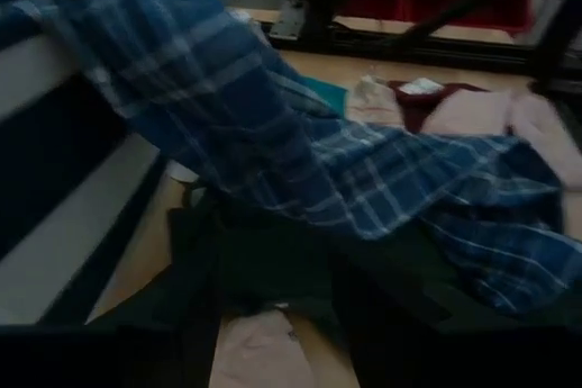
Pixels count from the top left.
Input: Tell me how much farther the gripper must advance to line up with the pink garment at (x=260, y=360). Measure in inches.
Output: approximately 5 in
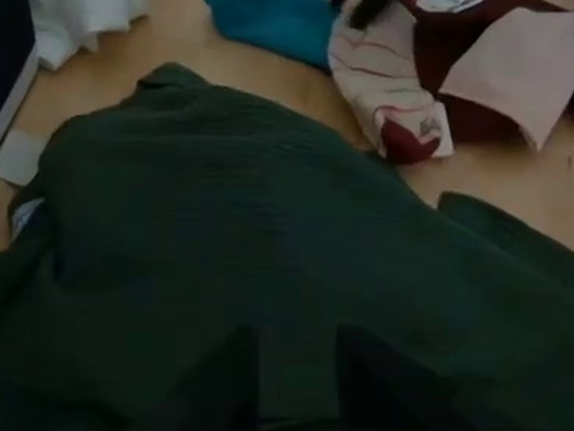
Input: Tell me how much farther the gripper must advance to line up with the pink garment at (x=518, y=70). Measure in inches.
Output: approximately 11 in
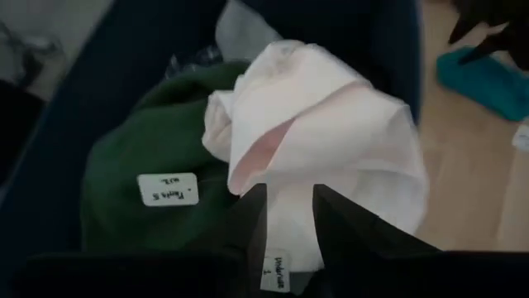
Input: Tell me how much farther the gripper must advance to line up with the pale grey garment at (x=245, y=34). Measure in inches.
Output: approximately 11 in
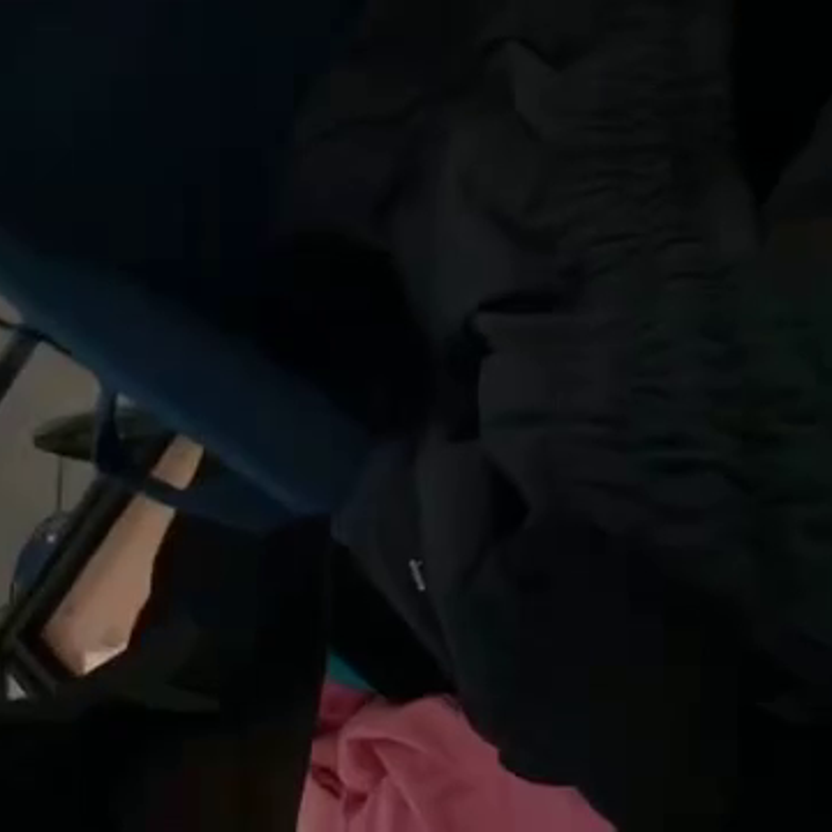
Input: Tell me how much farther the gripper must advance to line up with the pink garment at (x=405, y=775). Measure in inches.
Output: approximately 6 in
